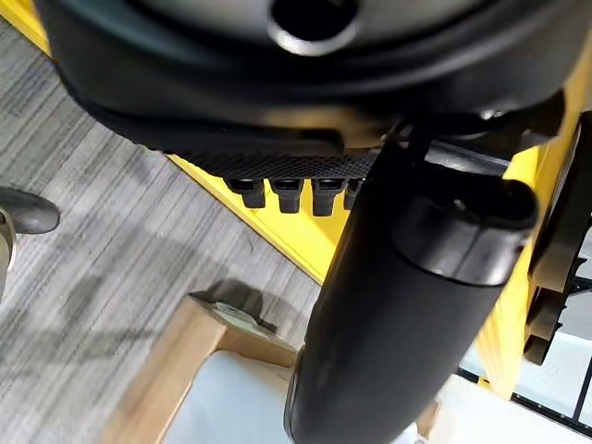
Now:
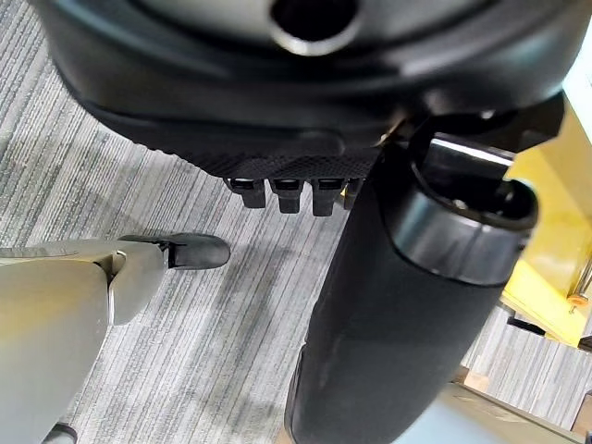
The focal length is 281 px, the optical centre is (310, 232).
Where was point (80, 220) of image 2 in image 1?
out of view
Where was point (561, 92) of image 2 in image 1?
on the gripper
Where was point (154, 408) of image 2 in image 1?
out of view
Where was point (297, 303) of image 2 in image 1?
[145, 285]
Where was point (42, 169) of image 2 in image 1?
out of view
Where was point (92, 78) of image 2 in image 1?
on the gripper
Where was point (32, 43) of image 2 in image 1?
out of view
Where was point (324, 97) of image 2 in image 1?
on the gripper
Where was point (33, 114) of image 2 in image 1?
out of view
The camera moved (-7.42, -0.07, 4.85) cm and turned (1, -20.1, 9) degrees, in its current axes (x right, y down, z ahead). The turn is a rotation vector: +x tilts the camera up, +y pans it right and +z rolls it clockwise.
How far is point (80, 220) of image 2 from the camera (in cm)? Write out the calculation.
Same point in image 1: out of view, so can't triangulate
Depth ≈ 46.8 cm
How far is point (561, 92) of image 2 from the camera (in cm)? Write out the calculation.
Same point in image 1: it moves with the camera, so can't triangulate
Depth ≈ 5.1 cm
